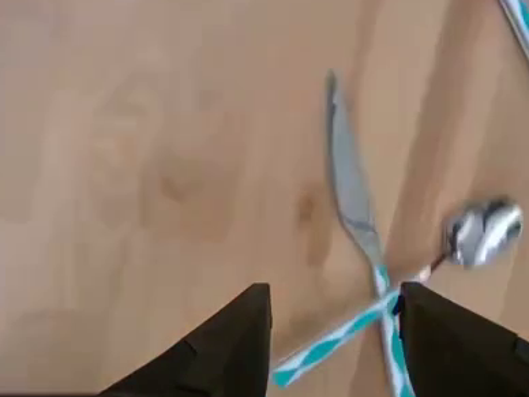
| the spoon seen at column 483, row 236 separation from fingertips | 19.6 cm |
| fingers to the knife seen at column 351, row 205 forward along the gripper's pointing direction | 14.3 cm |
| the knife seen at column 351, row 205 horizontal offset from tool tip | 2.2 cm right |
